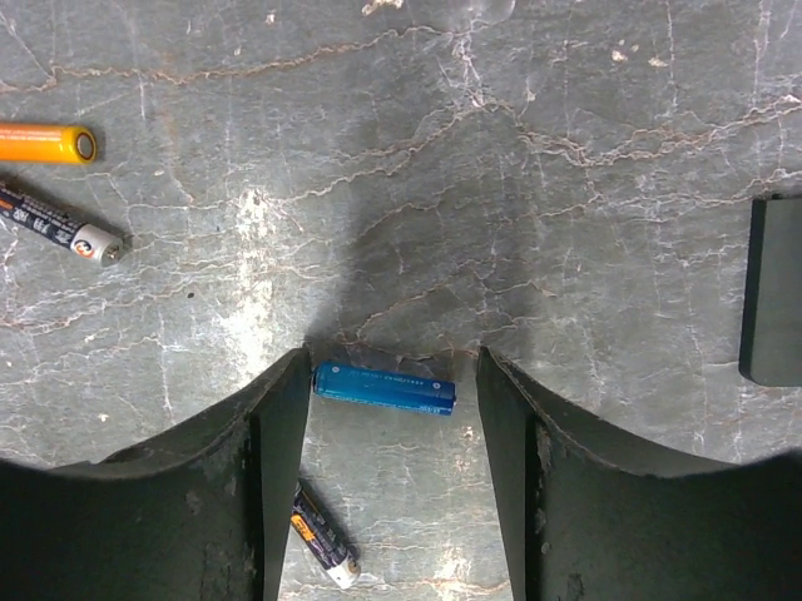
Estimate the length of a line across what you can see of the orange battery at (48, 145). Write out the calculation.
Physical span: about 1.0 cm
Opposite edges: (48, 162), (50, 125)
Span in pixels = sqrt((50 - 48)^2 + (162 - 125)^2) = 37 px
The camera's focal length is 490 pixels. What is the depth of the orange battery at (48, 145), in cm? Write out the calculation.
Distance from the camera = focal length * physical span / span in pixels = 490 * 1.0 / 37 = 13.2 cm
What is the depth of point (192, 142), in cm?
14.0
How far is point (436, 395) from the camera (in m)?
0.149
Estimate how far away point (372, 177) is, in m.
0.141
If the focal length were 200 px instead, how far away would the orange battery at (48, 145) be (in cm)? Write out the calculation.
Distance from the camera = focal length * physical span / span in pixels = 200 * 1.0 / 37 = 5.4 cm
